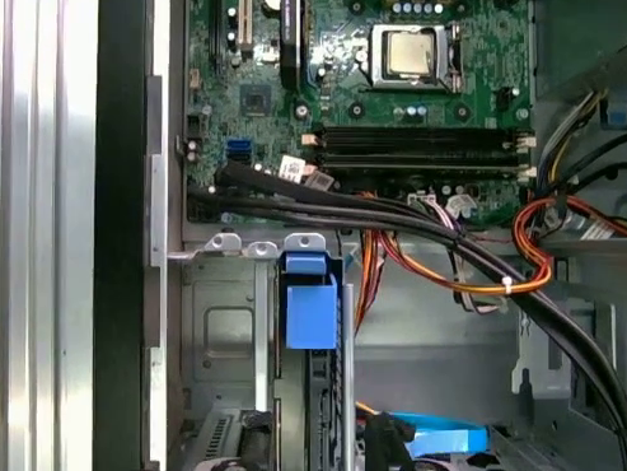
- i need the depth for the disk near (x=308, y=419)
Round it. Reply in plain English.
- 21 cm.
- The spot at (x=124, y=334) or the motherboard near (x=396, y=37): which one is nearer the camera? Reply in plain English.
- The spot at (x=124, y=334) is nearer the lens.
- The spot at (x=140, y=19) or the spot at (x=572, y=10): which one is farther away from the camera? Reply in plain English.
- The spot at (x=572, y=10) is the more distant one.
- Compared to the spot at (x=132, y=399), how much farther from the lens is the spot at (x=483, y=135)? Round it. Reply in plain English.
- 17 cm farther.
- Tell me the distance from the viewpoint to the spot at (x=23, y=116). Round it. Reply in plain English.
- Estimated at 36 cm.
- How far does the disk near (x=308, y=419) sit from the motherboard near (x=396, y=37)? Round it. Reply in plain English.
- roughly 26 cm
- If I'm looking through this camera, how far away is the spot at (x=425, y=357)? Round it. Reply in plain English.
- It's 37 cm away.
